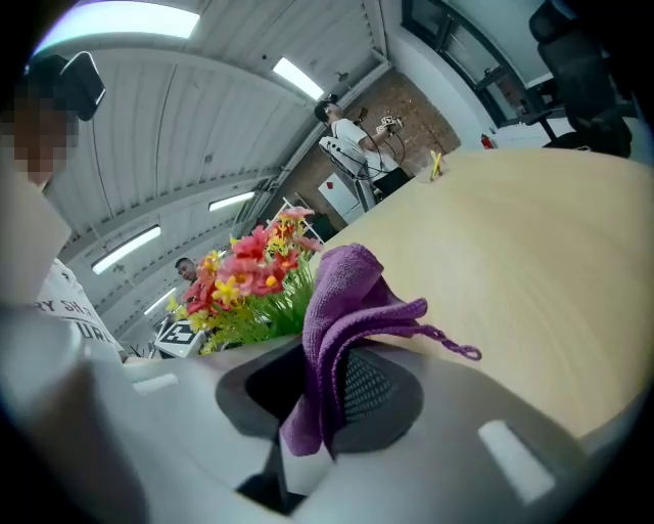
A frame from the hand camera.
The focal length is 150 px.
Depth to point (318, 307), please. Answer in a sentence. I'd estimate 8 centimeters.
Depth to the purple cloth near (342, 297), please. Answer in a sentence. I'd estimate 8 centimeters.
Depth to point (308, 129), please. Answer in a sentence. I'd estimate 326 centimeters.
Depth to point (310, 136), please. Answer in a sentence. I'd estimate 307 centimeters.
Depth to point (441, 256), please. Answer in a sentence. I'd estimate 20 centimeters.
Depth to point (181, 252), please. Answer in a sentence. I'd estimate 328 centimeters.
